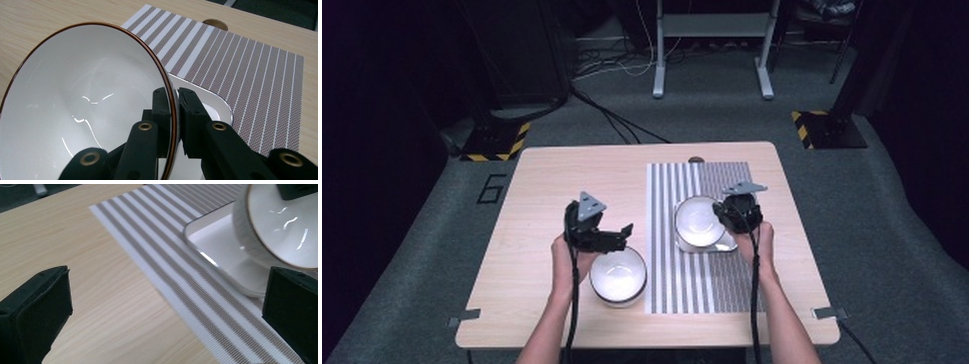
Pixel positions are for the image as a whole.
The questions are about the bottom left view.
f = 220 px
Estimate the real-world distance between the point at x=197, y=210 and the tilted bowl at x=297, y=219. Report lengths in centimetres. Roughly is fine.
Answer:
Roughly 16 cm.
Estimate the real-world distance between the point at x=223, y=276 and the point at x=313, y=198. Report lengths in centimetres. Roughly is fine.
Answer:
Roughly 13 cm.
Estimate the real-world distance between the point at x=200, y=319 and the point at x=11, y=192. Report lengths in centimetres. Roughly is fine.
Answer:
Roughly 182 cm.
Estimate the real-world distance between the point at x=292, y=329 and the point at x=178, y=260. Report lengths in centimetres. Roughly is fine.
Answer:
Roughly 24 cm.
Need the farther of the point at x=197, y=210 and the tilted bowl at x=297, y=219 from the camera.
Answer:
The point at x=197, y=210.
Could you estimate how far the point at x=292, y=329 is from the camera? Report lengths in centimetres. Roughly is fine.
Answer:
Roughly 8 cm.
